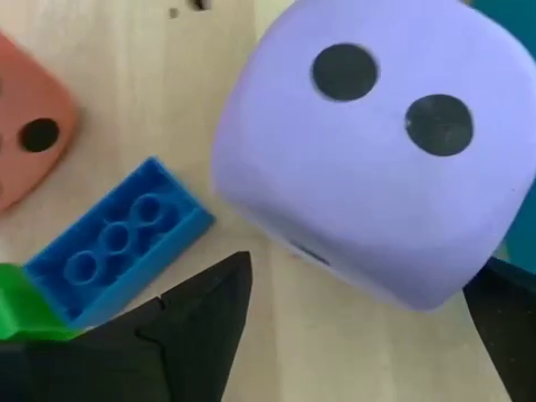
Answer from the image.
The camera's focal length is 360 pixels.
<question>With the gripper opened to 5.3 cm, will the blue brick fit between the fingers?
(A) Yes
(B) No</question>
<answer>A</answer>
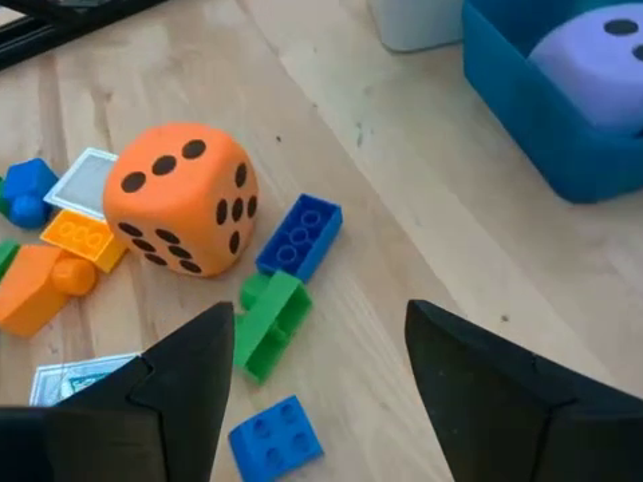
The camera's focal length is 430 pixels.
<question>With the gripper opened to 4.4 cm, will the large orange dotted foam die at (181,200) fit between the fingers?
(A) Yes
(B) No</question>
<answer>B</answer>
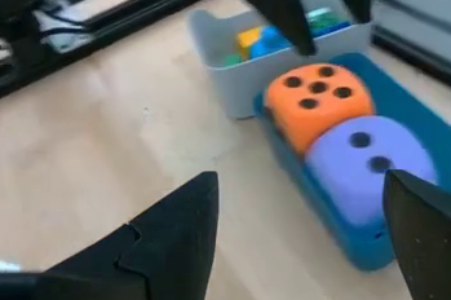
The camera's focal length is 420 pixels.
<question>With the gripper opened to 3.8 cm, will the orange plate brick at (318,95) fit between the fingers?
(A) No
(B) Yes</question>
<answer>A</answer>
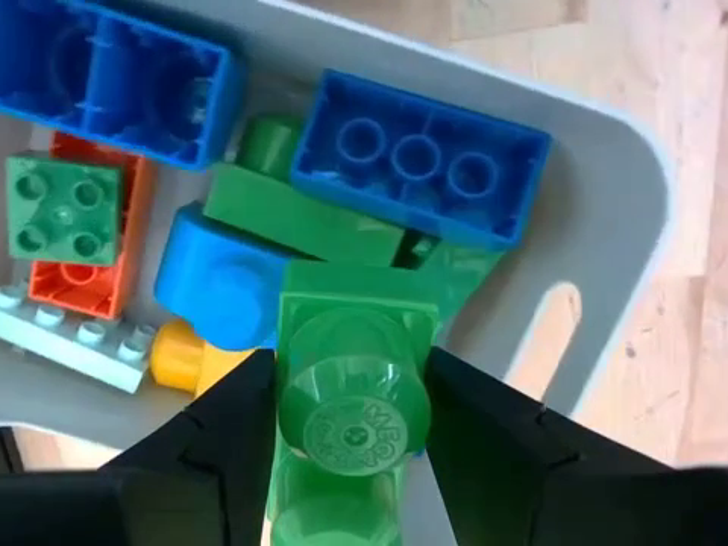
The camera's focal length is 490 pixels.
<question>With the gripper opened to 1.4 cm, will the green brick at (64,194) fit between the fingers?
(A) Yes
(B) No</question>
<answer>B</answer>
